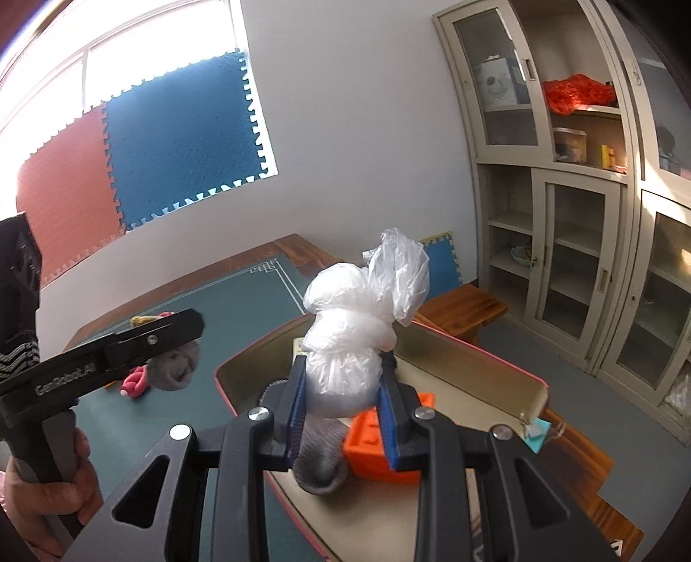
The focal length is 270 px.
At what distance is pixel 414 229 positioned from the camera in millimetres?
1110

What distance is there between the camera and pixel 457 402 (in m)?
0.209

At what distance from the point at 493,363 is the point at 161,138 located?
1027 millimetres

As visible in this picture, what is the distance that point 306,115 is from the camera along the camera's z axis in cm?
76.9

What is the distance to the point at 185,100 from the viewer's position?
23.71 inches

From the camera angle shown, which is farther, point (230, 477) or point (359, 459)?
point (359, 459)

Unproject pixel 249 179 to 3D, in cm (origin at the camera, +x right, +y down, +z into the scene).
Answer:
(-30.6, -39.0, 80.0)

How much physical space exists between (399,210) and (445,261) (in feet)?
1.134

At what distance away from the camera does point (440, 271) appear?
118.7cm

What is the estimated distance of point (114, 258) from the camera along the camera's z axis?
0.672m

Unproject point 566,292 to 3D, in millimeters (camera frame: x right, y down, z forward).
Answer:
(1075, -14, 917)

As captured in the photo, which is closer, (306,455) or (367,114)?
(306,455)

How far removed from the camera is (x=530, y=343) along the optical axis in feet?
3.633

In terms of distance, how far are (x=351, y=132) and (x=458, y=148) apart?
573mm

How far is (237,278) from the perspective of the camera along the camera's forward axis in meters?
0.626

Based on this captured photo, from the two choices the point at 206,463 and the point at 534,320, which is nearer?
the point at 206,463

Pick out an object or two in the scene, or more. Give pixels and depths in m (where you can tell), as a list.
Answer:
- wooden bench (462,309): 0.822 m
- grey sock (319,458): 0.144 m
- orange block (375,449)
- knotted white plastic bag (350,341): 0.102 m

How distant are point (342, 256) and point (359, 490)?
91.4cm
